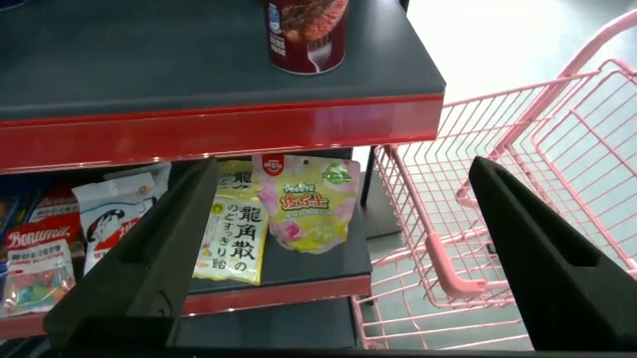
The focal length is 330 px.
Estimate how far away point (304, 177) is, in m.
0.535
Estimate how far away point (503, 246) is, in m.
0.100
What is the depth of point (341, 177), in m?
0.546
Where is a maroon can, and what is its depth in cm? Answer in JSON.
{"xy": [306, 23], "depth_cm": 24.3}
